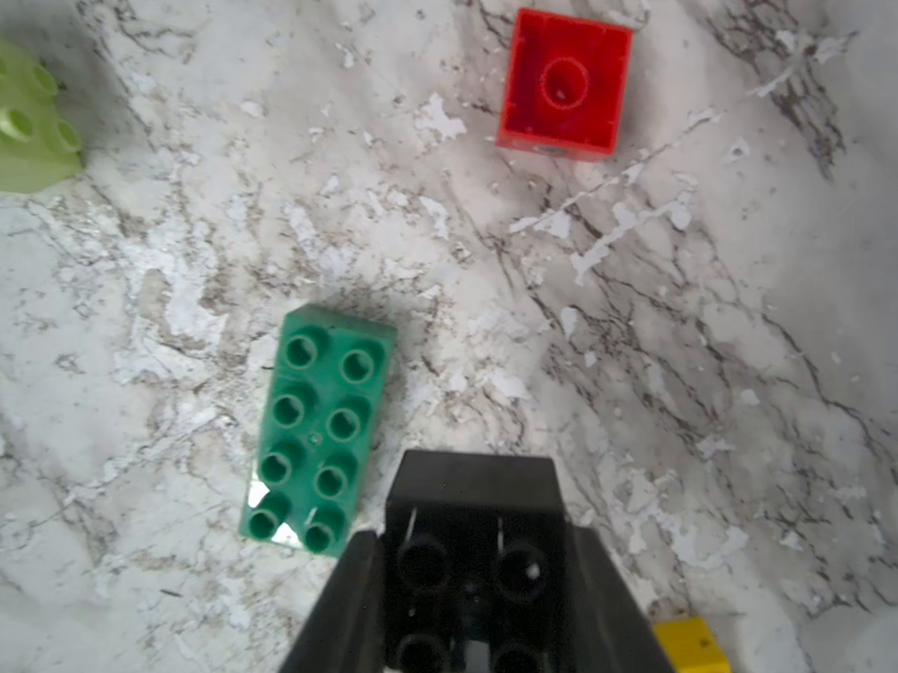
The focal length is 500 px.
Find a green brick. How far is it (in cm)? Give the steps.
Position in the image: (334, 351)
Edge pixels: (291, 543), (342, 315)
Size in the image = √((342 - 291)² + (543 - 315)²) = 234 px
True size ≈ 6.4 cm
Depth = focal length × true size / size in the image = 500 × 6.4 / 234 = 13.7 cm
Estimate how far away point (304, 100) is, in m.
0.156
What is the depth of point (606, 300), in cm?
16.3
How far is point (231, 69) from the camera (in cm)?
15.5
